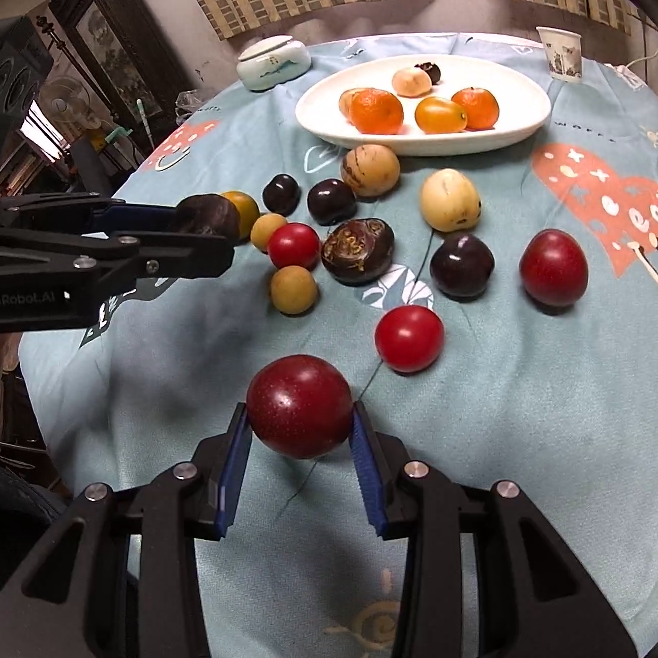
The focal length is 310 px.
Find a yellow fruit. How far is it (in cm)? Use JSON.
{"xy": [268, 223], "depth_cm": 20.1}
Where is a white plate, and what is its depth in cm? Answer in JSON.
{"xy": [519, 111], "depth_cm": 18.3}
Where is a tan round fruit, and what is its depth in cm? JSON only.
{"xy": [369, 168], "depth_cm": 17.7}
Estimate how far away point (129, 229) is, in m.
0.143
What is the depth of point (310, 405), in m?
0.102
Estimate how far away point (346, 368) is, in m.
0.155
